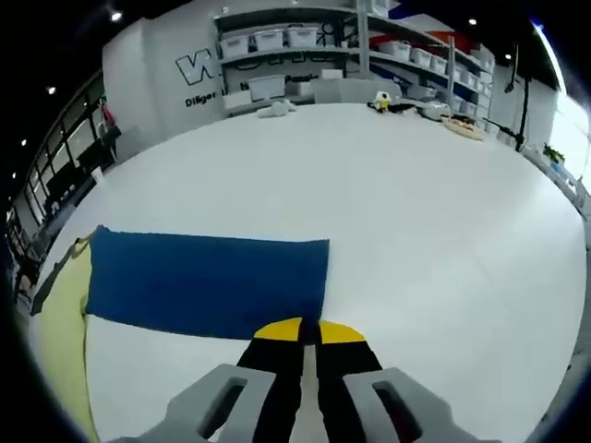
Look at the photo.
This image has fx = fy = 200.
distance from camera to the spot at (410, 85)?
82.1 inches

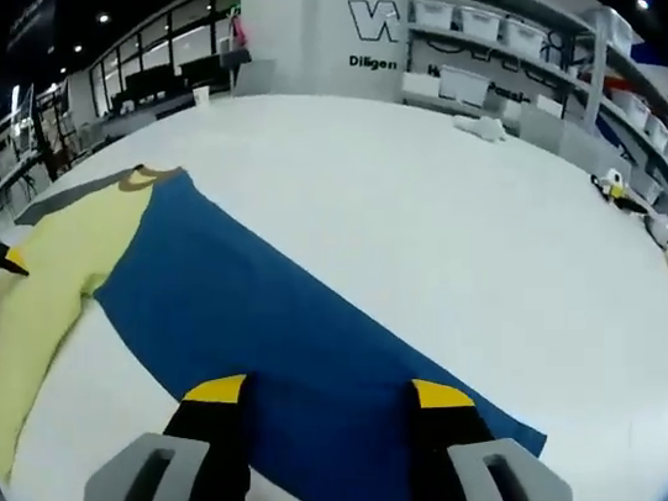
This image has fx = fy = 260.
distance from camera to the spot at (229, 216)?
8.9 inches

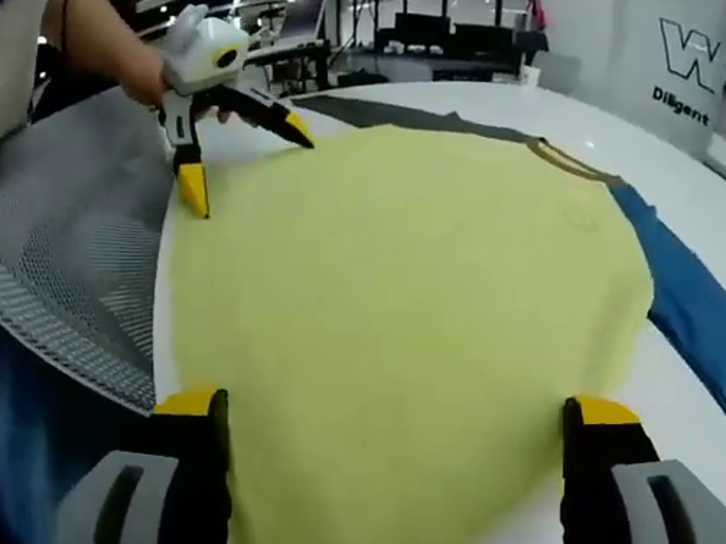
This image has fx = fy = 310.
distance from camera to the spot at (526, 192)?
9.3 inches

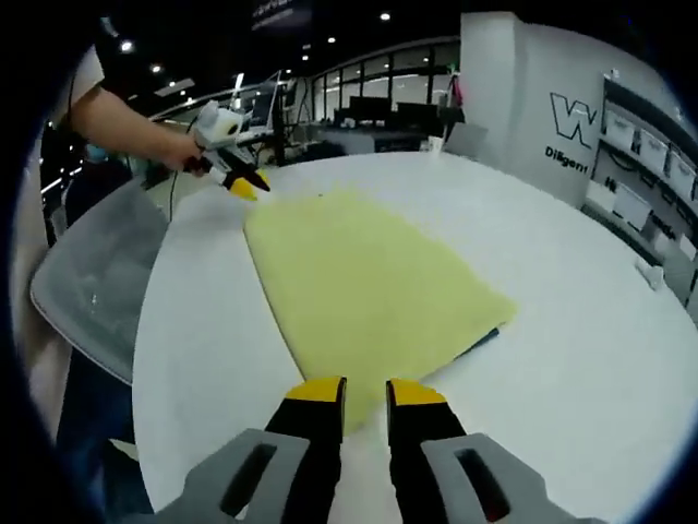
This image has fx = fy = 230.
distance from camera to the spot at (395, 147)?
84.8 inches

